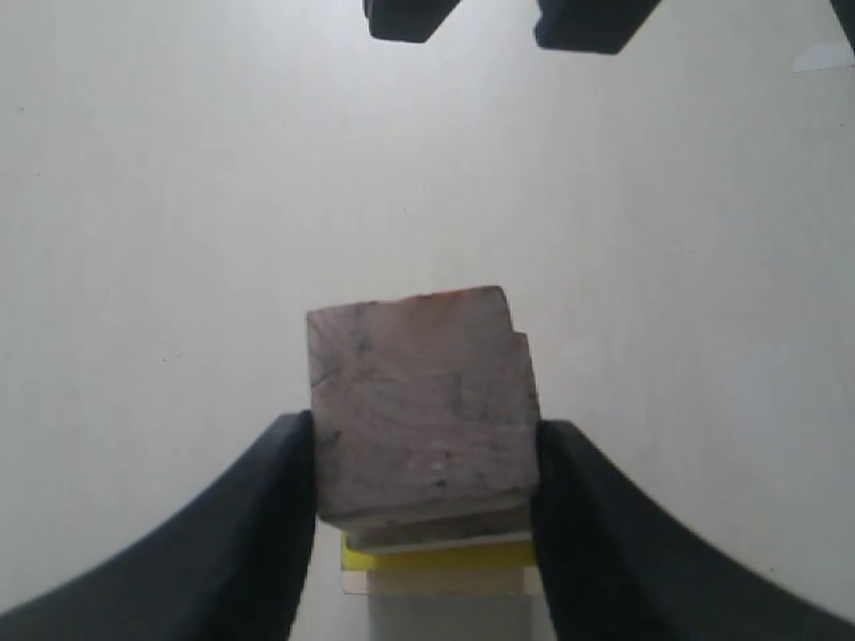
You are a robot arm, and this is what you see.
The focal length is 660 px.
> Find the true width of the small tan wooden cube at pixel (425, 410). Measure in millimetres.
39 mm
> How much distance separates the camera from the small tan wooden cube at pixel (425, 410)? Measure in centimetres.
11.5 cm
